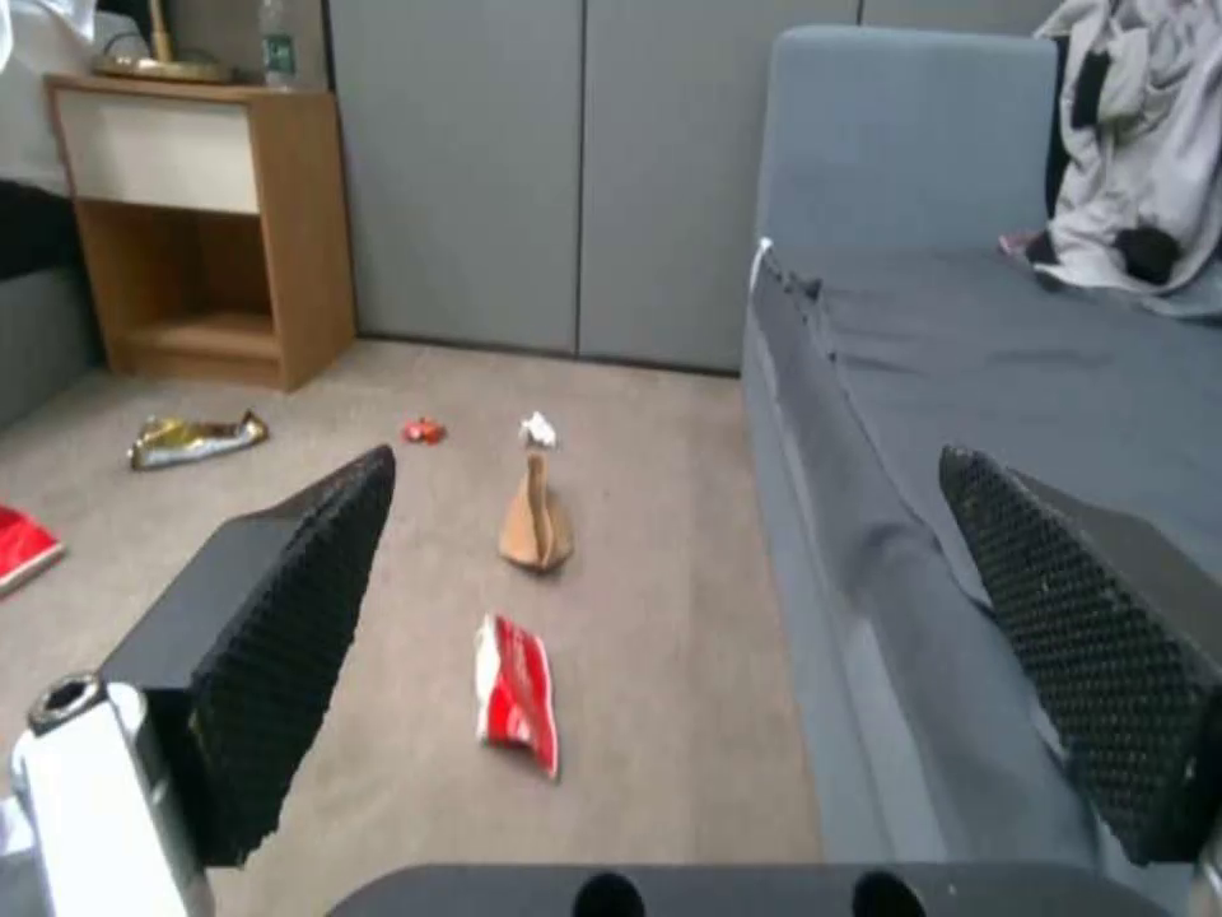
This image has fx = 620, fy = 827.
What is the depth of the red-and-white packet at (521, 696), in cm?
65.3
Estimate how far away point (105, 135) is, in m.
1.121
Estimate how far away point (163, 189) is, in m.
1.145
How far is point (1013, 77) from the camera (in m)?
1.089
